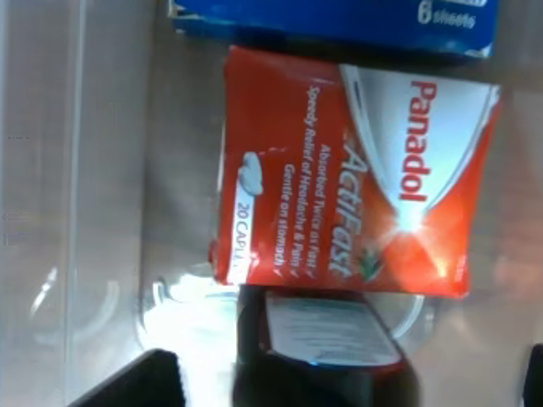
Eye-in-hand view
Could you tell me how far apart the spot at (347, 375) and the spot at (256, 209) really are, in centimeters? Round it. 6 centimeters
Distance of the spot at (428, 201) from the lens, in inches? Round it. 6 inches
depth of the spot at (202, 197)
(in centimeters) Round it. 19 centimeters
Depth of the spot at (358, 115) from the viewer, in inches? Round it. 6 inches
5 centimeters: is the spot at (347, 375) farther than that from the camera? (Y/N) Y
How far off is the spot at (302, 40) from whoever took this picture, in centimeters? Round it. 17 centimeters
